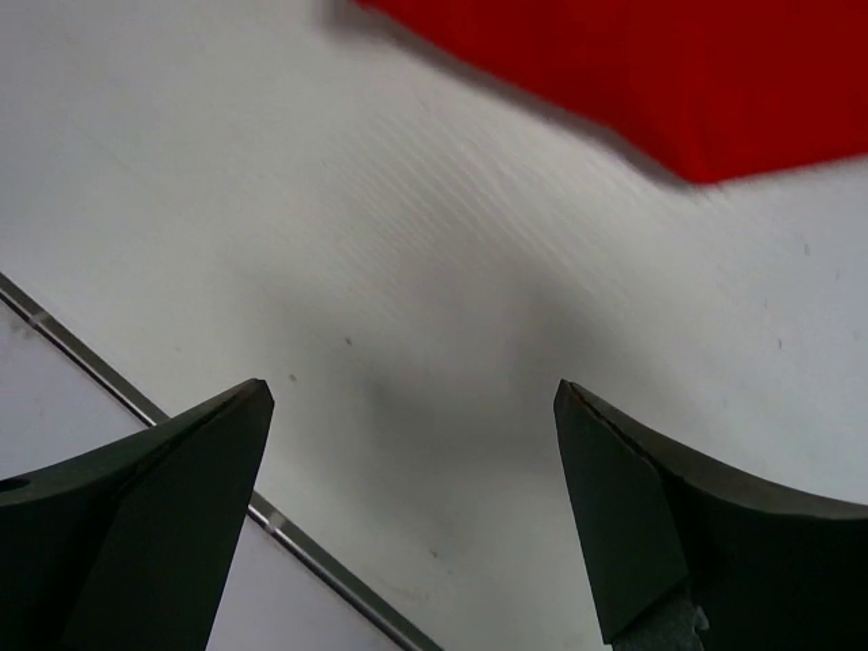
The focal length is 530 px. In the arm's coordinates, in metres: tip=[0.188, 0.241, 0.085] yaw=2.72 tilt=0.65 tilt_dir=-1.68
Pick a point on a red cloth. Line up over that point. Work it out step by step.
Red cloth: pixel (727, 88)
Where the gripper would land: (461, 326)
Offset right in the picture ≈ 0.086 m
Offset up in the picture ≈ 0.085 m
Picture right, in the arm's axes = (cos(yaw), sin(yaw)) = (cos(2.72), sin(2.72)) = (-0.912, 0.409)
Picture up, in the arm's axes = (-sin(yaw), cos(yaw)) = (-0.409, -0.912)
Move = offset right × picture right + offset up × picture up = 0.086 × (-0.912, 0.409) + 0.085 × (-0.409, -0.912) = (-0.113, -0.042) m
New position = tip + move = (0.188, 0.241) + (-0.113, -0.042) = (0.075, 0.199) m
Distance to move = √((-0.113)² + (-0.042)²) = 0.121 m
Lined up before the move (within 0.02 m)? 0.121 ≥ 0.02, so no
